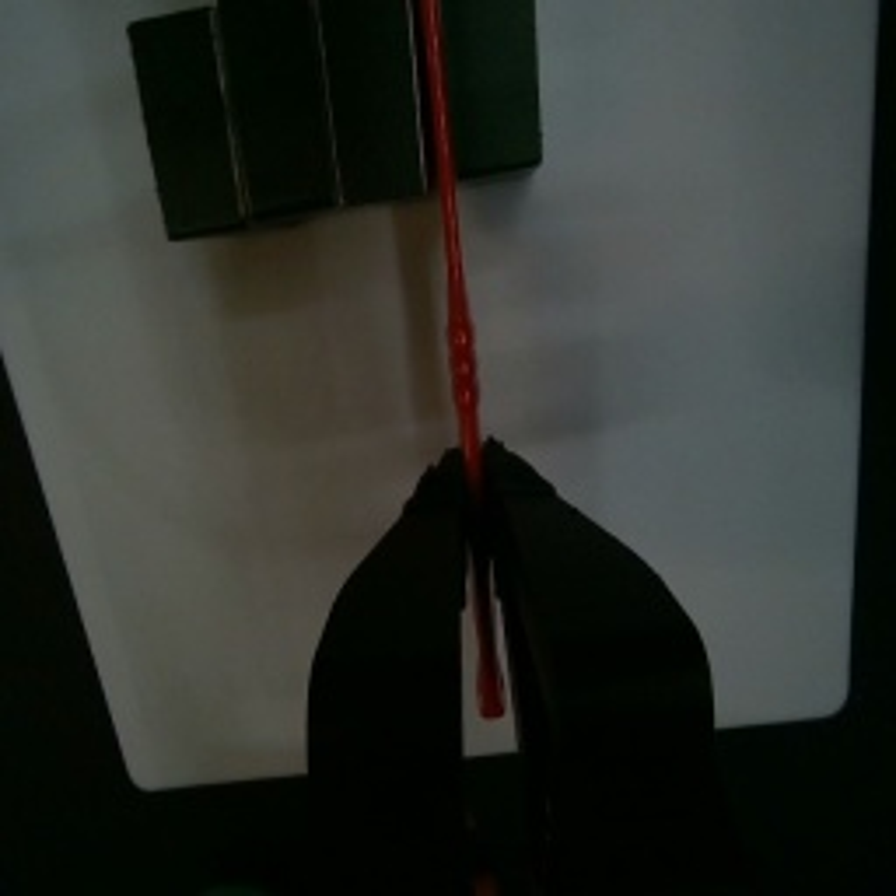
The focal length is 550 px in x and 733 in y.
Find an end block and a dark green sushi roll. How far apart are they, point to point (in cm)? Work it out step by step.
End block: at (495, 99), depth ≈ 11.4 cm
Dark green sushi roll: at (341, 117), depth ≈ 11.4 cm
Gap across the image ≈ 3.2 cm
Depth gap = 11.4 - 11.4 = 0.0 cm
Total distance = √(gap across the image² + depth gap²) = √(3.2² + 0.0²) = 3.2 cm
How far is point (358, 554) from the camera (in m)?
0.193
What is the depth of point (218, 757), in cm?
22.0
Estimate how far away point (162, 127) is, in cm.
12.1
